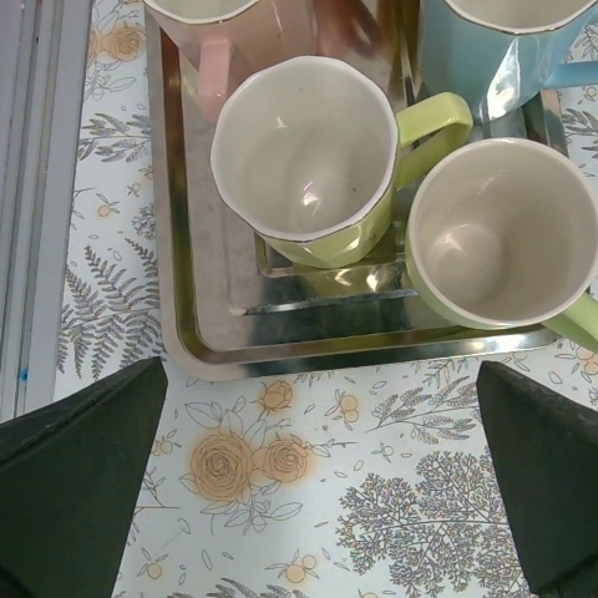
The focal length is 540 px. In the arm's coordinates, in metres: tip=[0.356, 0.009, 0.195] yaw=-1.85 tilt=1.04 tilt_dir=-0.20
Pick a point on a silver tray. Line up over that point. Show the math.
Silver tray: at (267, 317)
Going straight down, the gripper lands at: (360, 382)
Offset right in the image ≈ -0.058 m
Offset up in the image ≈ 0.040 m
Image right, in the arm's axes = (cos(yaw), sin(yaw)) = (cos(-1.85), sin(-1.85)) = (-0.276, -0.961)
Image up, in the arm's axes = (-sin(yaw), cos(yaw)) = (0.961, -0.276)
Move = offset right · image right + offset up · image up = -0.058 · (-0.276, -0.961) + 0.040 · (0.961, -0.276) = (0.054, 0.045) m
Target = tip + move = (0.356, 0.009) + (0.054, 0.045) = (0.410, 0.054) m
Distance to move = √(0.054² + 0.045²) = 0.070 m
Lined up before moving (within 0.02 m)? 0.070 ≥ 0.02, so no
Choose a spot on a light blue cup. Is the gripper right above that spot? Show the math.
Light blue cup: at (493, 42)
Going straight down, the gripper lands at: (360, 382)
Offset right in the image ≈ 0.067 m
Offset up in the image ≈ 0.147 m
Image right, in the arm's axes = (cos(yaw), sin(yaw)) = (cos(-1.85), sin(-1.85)) = (-0.276, -0.961)
Image up, in the arm's axes = (-sin(yaw), cos(yaw)) = (0.961, -0.276)
Move = offset right · image right + offset up · image up = 0.067 · (-0.276, -0.961) + 0.147 · (0.961, -0.276) = (0.123, -0.105) m
Target = tip + move = (0.356, 0.009) + (0.123, -0.105) = (0.479, -0.096) m
Distance to move = √(0.123² + (-0.105)²) = 0.162 m
Lined up (within 0.02 m)? 0.162 ≥ 0.02, so no
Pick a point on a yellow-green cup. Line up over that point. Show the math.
Yellow-green cup: at (310, 136)
Going straight down, the gripper lands at: (360, 382)
Offset right in the image ≈ -0.024 m
Offset up in the image ≈ 0.134 m
Image right, in the arm's axes = (cos(yaw), sin(yaw)) = (cos(-1.85), sin(-1.85)) = (-0.276, -0.961)
Image up, in the arm's axes = (-sin(yaw), cos(yaw)) = (0.961, -0.276)
Move = offset right · image right + offset up · image up = -0.024 · (-0.276, -0.961) + 0.134 · (0.961, -0.276) = (0.135, -0.014) m
Target = tip + move = (0.356, 0.009) + (0.135, -0.014) = (0.491, -0.005) m
Distance to move = √(0.135² + (-0.014)²) = 0.136 m
Lined up before moving (within 0.02 m)? 0.136 ≥ 0.02, so no
